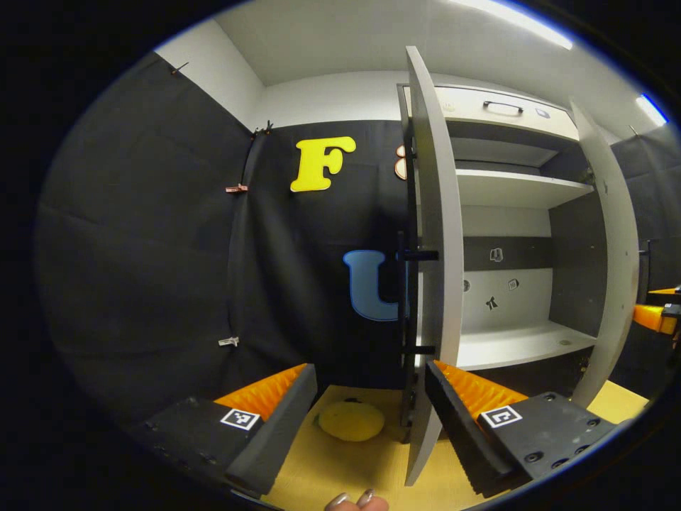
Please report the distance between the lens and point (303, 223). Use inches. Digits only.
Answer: 37.4
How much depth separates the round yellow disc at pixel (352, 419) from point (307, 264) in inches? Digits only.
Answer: 16.6
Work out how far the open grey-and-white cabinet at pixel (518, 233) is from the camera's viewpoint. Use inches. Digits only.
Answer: 23.1
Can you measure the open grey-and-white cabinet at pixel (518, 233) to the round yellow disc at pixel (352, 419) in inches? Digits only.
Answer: 34.5
